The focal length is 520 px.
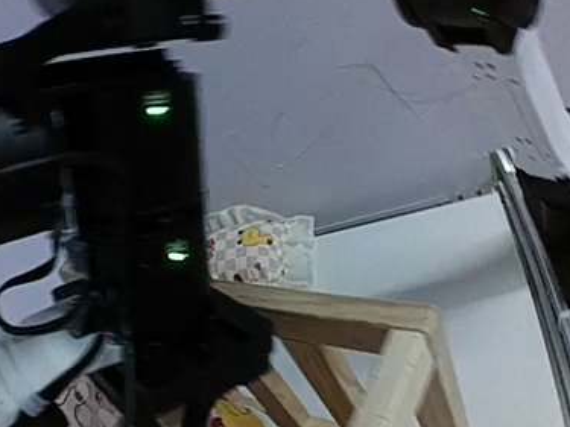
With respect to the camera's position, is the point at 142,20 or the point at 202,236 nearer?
the point at 142,20

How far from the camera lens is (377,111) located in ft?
2.285

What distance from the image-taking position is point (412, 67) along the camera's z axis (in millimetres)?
652

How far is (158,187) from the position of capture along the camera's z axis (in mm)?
183

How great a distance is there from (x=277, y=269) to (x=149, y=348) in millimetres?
498

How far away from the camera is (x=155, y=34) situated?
0.496 ft

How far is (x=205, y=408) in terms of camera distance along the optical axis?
246mm

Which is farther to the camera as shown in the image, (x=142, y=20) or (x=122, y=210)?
(x=122, y=210)

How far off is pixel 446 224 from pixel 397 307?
488 millimetres

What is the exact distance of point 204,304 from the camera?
0.210 m

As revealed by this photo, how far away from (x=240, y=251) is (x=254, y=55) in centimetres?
26.8

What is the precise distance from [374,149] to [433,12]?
1.329ft

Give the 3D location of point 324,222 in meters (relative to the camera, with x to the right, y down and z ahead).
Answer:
(0.062, 0.014, 0.818)

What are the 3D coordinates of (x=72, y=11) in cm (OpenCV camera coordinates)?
(-6.9, -6.7, 15.2)

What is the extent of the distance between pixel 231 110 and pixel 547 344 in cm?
50.4

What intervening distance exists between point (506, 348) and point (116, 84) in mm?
491

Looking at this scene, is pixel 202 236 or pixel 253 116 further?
pixel 253 116

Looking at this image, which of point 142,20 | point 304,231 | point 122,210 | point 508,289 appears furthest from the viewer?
point 304,231

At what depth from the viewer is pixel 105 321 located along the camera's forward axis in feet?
0.651

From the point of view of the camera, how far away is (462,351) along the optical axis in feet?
1.740

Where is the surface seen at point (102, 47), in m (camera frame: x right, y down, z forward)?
(-0.058, -0.054, 0.154)

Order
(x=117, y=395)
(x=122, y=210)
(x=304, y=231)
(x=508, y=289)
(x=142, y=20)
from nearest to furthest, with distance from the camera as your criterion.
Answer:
(x=142, y=20), (x=122, y=210), (x=117, y=395), (x=508, y=289), (x=304, y=231)

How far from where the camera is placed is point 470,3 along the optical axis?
1.006 ft
